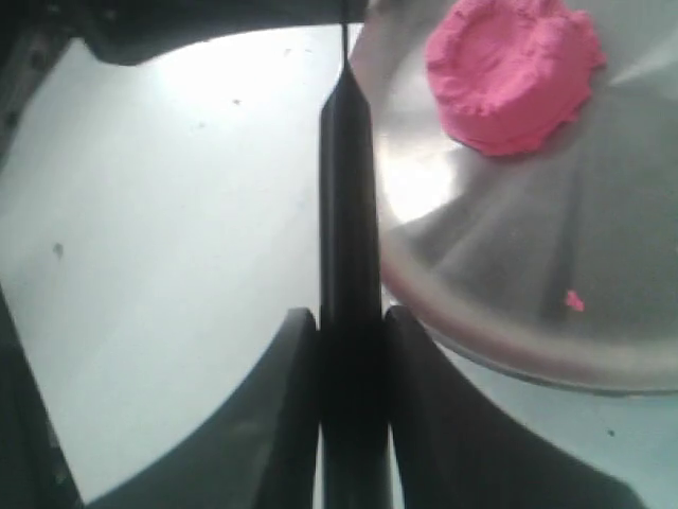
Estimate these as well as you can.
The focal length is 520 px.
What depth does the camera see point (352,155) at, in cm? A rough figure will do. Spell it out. twelve centimetres
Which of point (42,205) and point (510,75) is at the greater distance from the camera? point (42,205)
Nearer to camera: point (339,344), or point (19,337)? point (339,344)
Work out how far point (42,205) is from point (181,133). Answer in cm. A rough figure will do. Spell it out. seventeen centimetres
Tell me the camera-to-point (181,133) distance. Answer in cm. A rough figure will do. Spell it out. thirty-nine centimetres
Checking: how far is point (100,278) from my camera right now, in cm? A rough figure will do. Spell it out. thirty-nine centimetres
